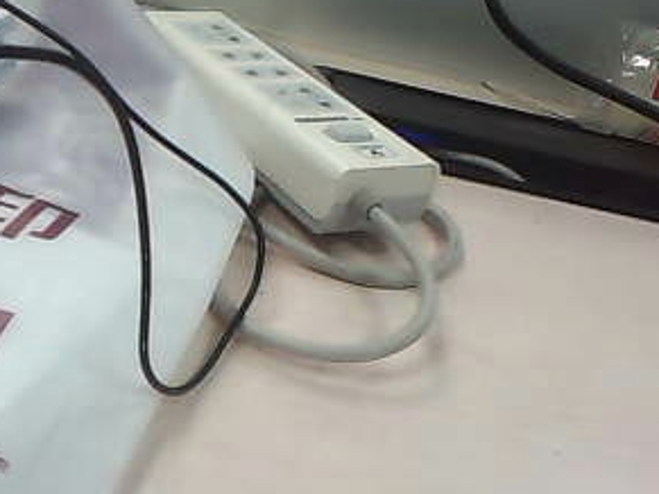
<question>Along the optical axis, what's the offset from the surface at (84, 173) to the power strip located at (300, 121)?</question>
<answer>6 cm</answer>
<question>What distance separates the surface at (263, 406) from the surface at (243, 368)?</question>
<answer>2 cm</answer>
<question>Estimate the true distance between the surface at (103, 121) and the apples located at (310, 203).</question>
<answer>not visible</answer>
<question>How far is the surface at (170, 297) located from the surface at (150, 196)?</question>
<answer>5 cm</answer>
